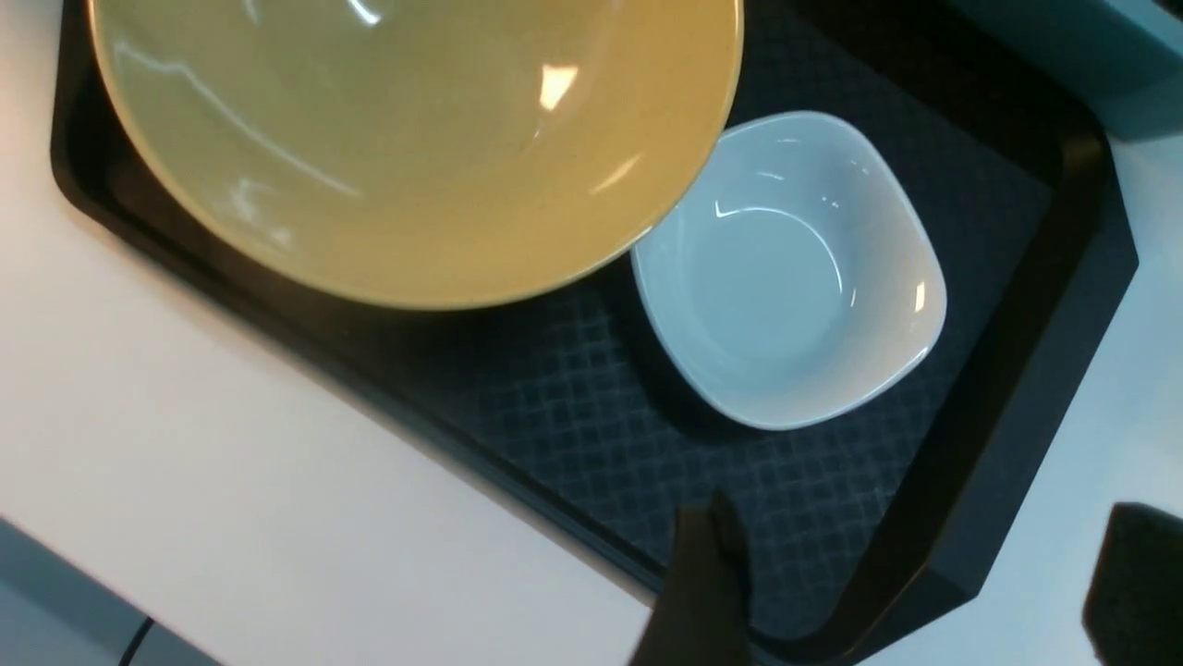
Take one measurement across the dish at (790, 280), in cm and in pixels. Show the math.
Physical size ≈ 13.1 cm
Edges: (662, 343), (908, 202)
Size in pixels = √((908 - 662)² + (343 - 202)²) = 284 px
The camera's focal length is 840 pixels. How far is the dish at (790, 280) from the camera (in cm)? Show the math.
Depth = focal length · physical size / size in pixels = 840 · 13.1 / 284 = 38.7 cm
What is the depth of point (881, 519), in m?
0.37
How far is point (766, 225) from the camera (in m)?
0.39
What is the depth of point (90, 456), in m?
0.33
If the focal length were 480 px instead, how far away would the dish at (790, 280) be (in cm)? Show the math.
Depth = focal length · physical size / size in pixels = 480 · 13.1 / 284 = 22.1 cm
